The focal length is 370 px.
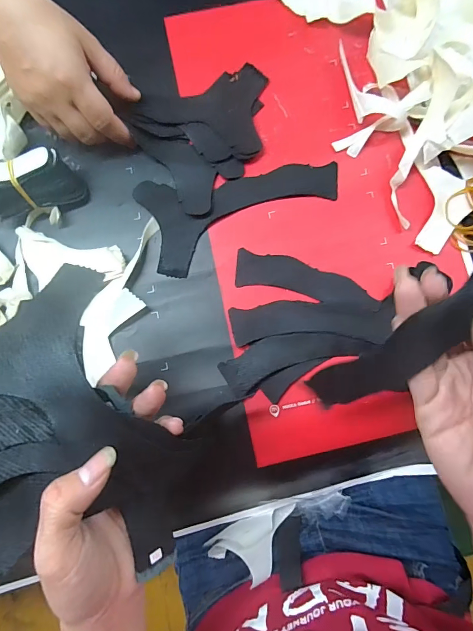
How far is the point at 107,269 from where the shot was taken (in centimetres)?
31.6

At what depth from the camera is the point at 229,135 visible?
34.4 cm

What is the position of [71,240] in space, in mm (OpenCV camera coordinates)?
(-154, -70, 341)

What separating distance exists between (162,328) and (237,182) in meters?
0.153

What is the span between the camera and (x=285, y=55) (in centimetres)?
36.3

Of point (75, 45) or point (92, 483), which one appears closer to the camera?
point (92, 483)

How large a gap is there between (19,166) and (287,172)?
23.4cm

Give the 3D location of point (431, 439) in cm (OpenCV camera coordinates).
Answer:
(10.9, 6.9, 20.3)

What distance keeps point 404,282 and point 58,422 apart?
0.196 m

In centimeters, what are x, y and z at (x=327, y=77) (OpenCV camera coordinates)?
(9.0, -23.5, 36.1)

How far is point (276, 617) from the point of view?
0.298 meters

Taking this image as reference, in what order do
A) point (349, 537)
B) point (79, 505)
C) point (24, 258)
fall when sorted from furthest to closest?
point (349, 537)
point (24, 258)
point (79, 505)

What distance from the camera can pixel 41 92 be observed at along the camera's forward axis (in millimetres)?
291

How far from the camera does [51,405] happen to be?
0.187 meters

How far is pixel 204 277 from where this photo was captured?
13.21 inches

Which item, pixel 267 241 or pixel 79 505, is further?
pixel 267 241

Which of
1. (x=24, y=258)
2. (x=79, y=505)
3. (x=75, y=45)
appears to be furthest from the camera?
(x=24, y=258)

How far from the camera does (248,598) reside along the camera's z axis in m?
0.348

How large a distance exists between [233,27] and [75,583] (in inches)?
18.19

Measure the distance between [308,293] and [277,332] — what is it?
0.046 metres

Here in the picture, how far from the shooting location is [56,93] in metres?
0.290

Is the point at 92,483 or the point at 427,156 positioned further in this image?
the point at 427,156

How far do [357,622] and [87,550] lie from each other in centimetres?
20.2
